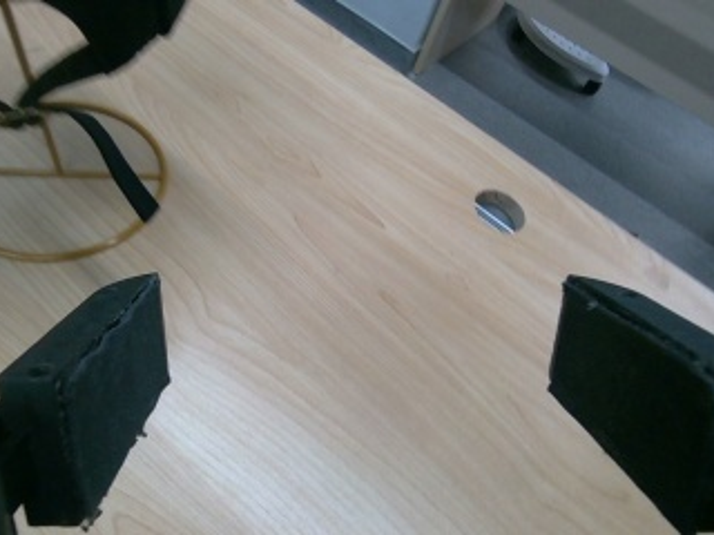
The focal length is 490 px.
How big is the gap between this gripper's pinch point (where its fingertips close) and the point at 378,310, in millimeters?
253

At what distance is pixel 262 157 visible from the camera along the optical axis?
412 millimetres

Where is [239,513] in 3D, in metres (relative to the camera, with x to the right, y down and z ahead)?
(-0.066, 0.138, 0.265)

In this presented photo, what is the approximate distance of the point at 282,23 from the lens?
1.723 feet

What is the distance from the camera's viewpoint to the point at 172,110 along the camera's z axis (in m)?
0.41

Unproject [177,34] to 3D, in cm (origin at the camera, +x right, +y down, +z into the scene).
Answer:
(-17.9, -23.2, 46.6)

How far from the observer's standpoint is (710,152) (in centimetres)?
179.3

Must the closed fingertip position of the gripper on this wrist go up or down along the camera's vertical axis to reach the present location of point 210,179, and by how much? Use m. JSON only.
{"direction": "up", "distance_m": 0.078}

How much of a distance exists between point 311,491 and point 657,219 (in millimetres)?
1554

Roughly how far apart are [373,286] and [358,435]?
114 mm

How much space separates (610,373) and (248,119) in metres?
0.41

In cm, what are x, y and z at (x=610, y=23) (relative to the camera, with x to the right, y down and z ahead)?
(61.4, -59.7, 123.2)

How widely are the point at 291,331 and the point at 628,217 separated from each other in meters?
1.43

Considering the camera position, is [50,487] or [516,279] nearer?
[50,487]

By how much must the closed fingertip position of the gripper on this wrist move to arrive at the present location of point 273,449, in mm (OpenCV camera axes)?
(-50, 103, 176)

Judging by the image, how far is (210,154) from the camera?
1.305ft

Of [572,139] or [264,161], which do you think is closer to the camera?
[264,161]

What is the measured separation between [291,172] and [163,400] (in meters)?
0.21

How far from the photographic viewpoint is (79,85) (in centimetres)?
39.7

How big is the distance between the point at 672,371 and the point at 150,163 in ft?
1.25

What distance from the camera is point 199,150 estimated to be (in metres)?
0.40

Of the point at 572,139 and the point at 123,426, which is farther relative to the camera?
the point at 572,139

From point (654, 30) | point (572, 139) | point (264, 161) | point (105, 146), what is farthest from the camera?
point (572, 139)

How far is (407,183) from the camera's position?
1.454 feet

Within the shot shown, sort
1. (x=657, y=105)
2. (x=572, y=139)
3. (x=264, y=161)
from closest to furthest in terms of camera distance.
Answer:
(x=264, y=161) < (x=572, y=139) < (x=657, y=105)

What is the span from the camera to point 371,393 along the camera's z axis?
32.7 cm

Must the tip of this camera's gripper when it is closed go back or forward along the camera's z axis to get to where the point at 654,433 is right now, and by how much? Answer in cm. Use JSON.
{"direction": "back", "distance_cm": 3.8}
